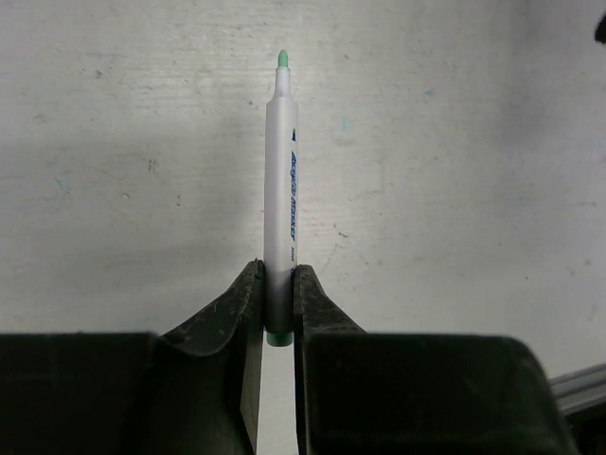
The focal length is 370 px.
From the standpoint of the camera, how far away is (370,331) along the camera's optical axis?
0.810 ft

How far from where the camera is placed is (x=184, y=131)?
181mm

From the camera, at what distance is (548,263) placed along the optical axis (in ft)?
0.93

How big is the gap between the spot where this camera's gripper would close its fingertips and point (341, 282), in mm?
89

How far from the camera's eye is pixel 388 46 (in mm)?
201

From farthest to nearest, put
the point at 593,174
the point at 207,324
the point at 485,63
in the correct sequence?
the point at 593,174, the point at 485,63, the point at 207,324

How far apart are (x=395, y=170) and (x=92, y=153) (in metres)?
0.16

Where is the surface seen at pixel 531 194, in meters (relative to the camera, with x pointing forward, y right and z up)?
(0.259, 0.166, 0.025)

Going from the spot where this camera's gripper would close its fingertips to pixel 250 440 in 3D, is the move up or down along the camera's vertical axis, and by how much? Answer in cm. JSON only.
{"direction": "down", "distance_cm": 3.5}

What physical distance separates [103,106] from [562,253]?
1.066 ft

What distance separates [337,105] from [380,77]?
2.9 cm

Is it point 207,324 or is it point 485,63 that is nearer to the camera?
point 207,324

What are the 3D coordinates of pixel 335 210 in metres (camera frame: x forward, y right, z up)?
(0.217, 0.023, 0.012)

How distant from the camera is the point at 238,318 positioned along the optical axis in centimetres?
8.9

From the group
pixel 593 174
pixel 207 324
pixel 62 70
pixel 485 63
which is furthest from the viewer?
pixel 593 174

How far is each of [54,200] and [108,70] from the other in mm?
64

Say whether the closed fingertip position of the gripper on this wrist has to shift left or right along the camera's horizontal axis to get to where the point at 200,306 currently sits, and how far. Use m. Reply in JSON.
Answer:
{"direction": "left", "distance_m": 0.048}

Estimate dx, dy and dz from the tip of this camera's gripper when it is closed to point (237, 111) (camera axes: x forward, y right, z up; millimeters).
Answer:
(36, -24, 77)

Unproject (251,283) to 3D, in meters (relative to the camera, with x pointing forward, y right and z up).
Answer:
(0.117, -0.014, -0.017)

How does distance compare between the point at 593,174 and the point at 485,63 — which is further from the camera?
the point at 593,174

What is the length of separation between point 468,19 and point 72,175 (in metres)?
0.23

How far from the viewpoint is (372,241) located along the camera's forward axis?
230 mm

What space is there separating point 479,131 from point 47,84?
23.5 centimetres

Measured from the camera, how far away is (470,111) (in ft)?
0.74

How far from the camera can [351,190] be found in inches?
8.51

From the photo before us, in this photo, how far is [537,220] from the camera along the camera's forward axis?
0.876ft

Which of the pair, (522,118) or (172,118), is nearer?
(172,118)
